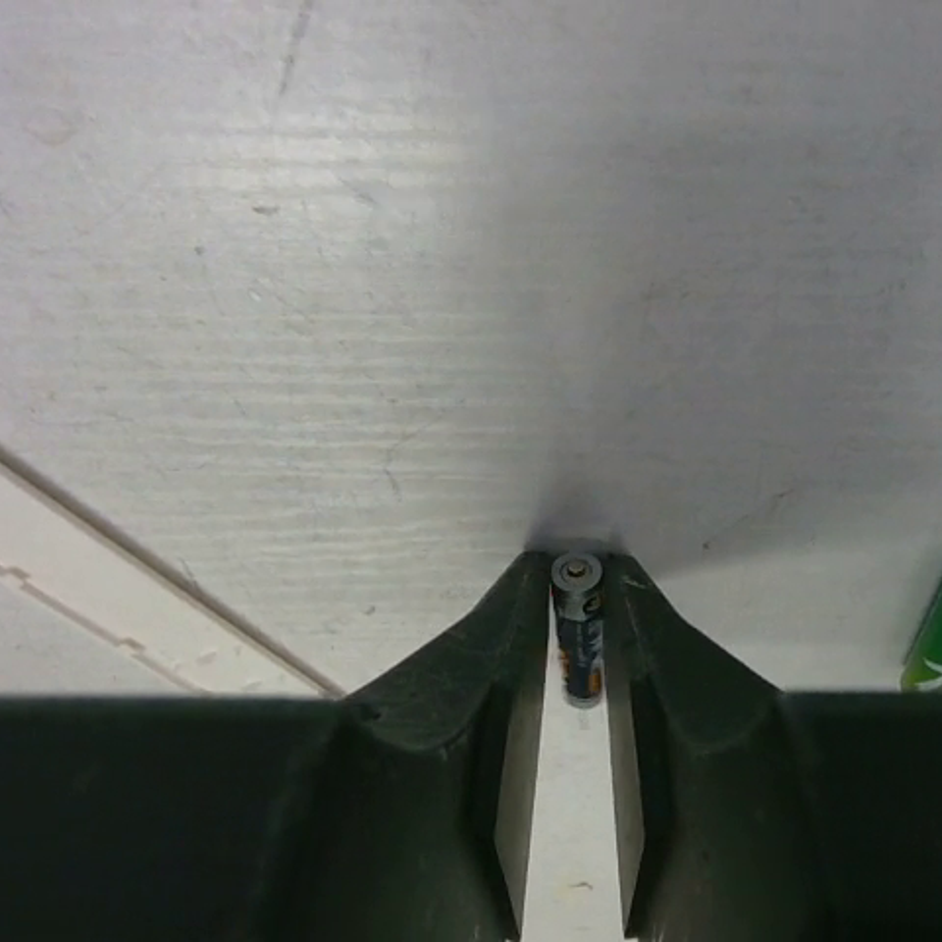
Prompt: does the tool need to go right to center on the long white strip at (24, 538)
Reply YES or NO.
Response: NO

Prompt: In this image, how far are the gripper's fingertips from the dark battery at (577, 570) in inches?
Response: 0.3 inches

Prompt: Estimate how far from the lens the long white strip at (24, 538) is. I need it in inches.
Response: 5.8 inches

